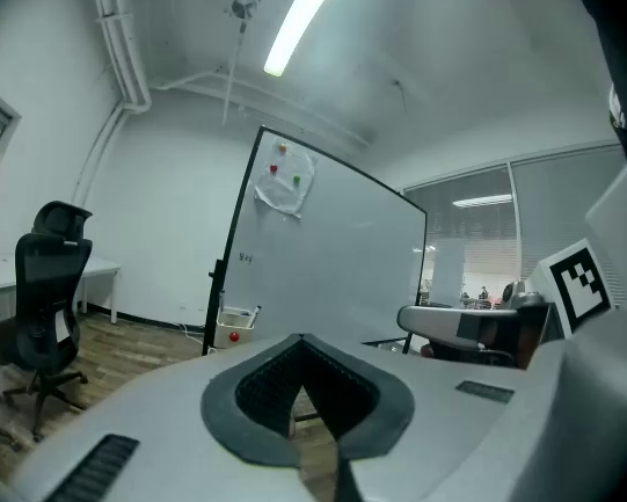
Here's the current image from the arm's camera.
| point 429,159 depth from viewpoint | 1.89 m |
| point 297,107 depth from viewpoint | 2.17 m |
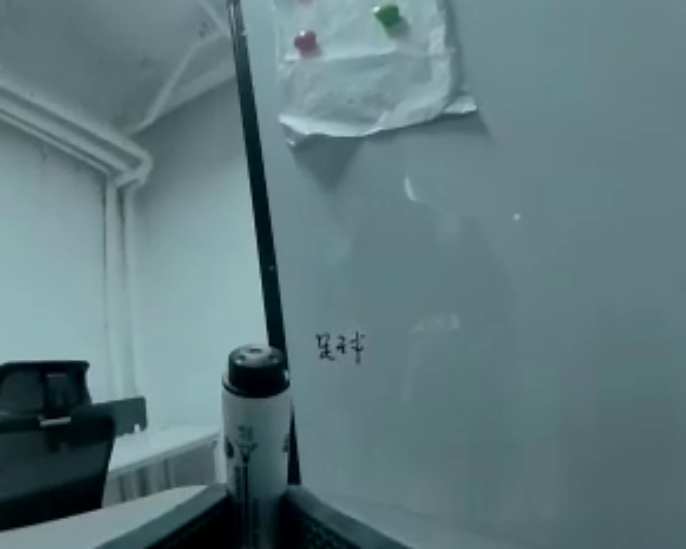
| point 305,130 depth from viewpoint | 0.39 m |
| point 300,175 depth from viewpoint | 0.39 m |
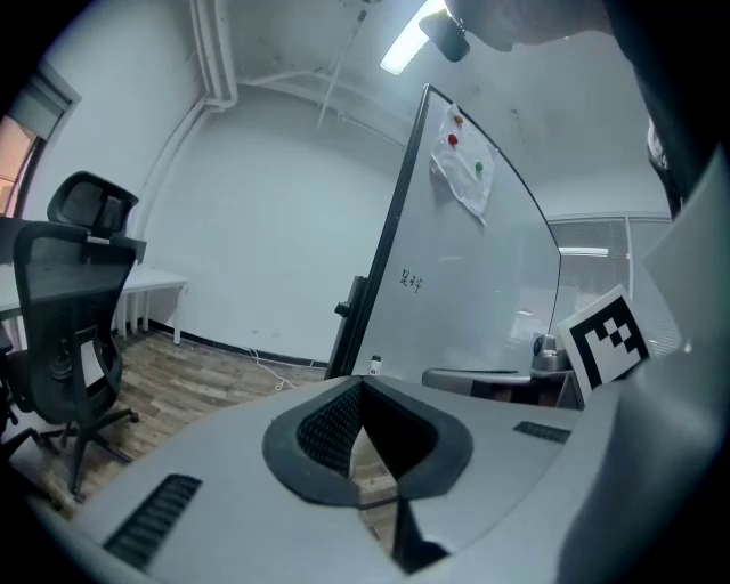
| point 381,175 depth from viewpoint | 2.04 m |
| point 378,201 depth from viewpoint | 2.06 m |
